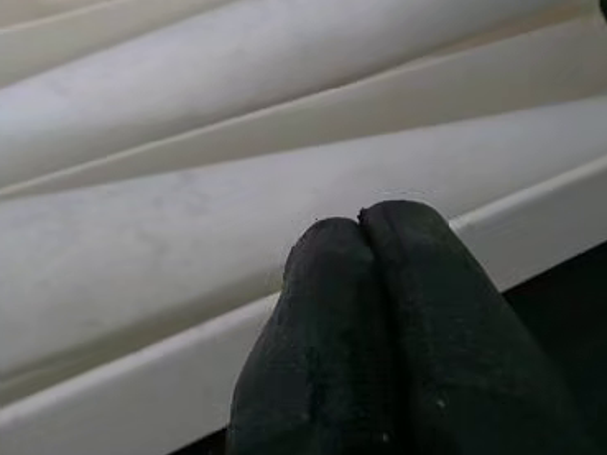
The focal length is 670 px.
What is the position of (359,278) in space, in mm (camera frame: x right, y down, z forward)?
(6, 6, 76)

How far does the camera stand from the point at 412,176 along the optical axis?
0.17 m

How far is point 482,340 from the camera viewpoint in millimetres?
65

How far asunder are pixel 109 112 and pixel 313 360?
11.0 cm

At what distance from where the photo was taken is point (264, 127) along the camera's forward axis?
0.17m

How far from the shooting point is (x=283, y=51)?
0.17m

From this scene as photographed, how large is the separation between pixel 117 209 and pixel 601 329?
4.80 inches

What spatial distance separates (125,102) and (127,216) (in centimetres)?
2.8

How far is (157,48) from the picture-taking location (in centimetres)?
16.2

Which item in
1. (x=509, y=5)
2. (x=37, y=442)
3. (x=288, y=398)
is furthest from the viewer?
(x=509, y=5)

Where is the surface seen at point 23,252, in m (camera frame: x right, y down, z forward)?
(-0.058, 0.005, 0.141)

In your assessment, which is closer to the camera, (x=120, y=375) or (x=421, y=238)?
(x=421, y=238)

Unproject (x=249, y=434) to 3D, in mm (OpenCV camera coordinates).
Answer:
(-5, 19, 63)

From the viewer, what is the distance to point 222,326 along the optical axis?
0.13m

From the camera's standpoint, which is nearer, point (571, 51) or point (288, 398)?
point (288, 398)

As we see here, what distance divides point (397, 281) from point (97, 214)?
3.65 inches

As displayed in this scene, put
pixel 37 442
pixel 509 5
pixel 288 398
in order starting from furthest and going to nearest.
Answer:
pixel 509 5, pixel 37 442, pixel 288 398

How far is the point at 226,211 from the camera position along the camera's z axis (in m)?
0.15

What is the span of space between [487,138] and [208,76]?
78 millimetres

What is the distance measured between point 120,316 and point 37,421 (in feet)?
0.09

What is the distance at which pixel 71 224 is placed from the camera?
0.478ft

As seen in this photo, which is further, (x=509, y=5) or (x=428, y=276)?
(x=509, y=5)

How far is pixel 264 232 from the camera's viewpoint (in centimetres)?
15.5
